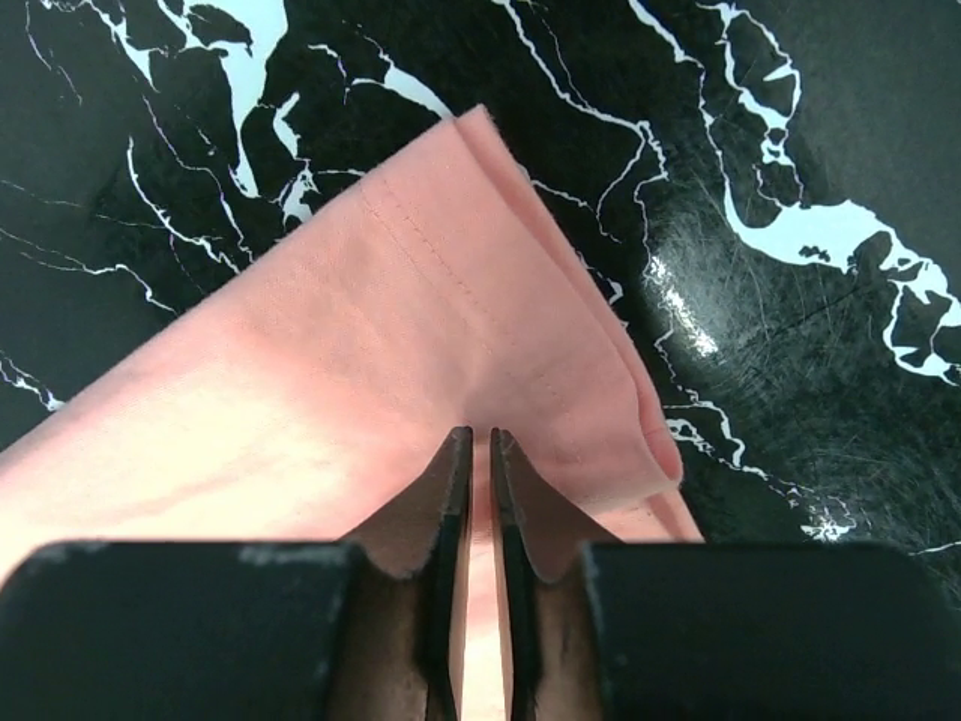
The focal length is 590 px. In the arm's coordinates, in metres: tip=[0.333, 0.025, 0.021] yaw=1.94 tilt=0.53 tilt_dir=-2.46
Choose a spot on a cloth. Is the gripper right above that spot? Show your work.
Cloth: at (431, 304)
Going straight down, the gripper lands at: (482, 437)
Error right in the picture ~ -0.012 m
Error up in the picture ~ 0.036 m
Picture right, in the arm's axes = (cos(yaw), sin(yaw)) = (cos(1.94), sin(1.94)) = (-0.361, 0.933)
Picture up, in the arm's axes = (-sin(yaw), cos(yaw)) = (-0.933, -0.361)
Move = error right * picture right + error up * picture up = -0.012 * (-0.361, 0.933) + 0.036 * (-0.933, -0.361) = (-0.029, -0.024) m
Goal = tip + move = (0.333, 0.025) + (-0.029, -0.024) = (0.304, 0.001) m
Length of the move = sqrt((-0.029)**2 + (-0.024)**2) = 0.038 m
Lined up (within 0.02 m)? 0.038 >= 0.02, so no
